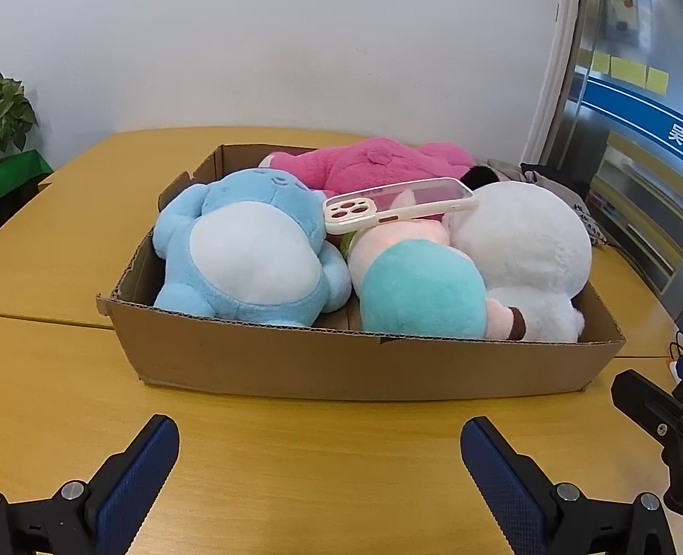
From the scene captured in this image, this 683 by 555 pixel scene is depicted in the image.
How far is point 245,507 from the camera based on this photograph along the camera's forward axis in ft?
0.569

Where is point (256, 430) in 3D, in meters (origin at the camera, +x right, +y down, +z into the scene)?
(-0.060, 0.108, 0.219)

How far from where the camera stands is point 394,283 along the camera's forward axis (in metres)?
0.245

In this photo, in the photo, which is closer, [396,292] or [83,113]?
[396,292]

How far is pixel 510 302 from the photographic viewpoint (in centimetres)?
27.8

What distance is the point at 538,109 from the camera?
2.886 ft

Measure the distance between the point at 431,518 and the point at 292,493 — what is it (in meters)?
0.097

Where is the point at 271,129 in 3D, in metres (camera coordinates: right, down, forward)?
(-0.187, -0.420, 0.883)

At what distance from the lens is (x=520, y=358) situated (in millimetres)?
231

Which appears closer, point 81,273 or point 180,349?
point 180,349

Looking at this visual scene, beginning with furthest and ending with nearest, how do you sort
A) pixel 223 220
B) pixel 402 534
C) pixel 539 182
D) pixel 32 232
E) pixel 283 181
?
pixel 539 182 > pixel 32 232 > pixel 283 181 > pixel 223 220 > pixel 402 534

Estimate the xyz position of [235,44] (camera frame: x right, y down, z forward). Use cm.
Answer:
(-26.6, -64.0, 73.1)

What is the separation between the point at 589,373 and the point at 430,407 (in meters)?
0.184

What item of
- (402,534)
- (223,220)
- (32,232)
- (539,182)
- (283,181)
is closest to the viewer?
(402,534)

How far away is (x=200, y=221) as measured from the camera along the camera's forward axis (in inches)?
9.45

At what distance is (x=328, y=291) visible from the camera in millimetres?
277

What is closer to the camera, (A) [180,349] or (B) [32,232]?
(A) [180,349]

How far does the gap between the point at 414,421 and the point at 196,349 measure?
0.170 m

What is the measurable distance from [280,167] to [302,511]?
37.6cm

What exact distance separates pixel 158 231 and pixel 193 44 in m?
0.799

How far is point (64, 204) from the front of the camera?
441 millimetres

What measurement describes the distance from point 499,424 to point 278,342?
0.203 meters

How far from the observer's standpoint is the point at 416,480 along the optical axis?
20.6 cm
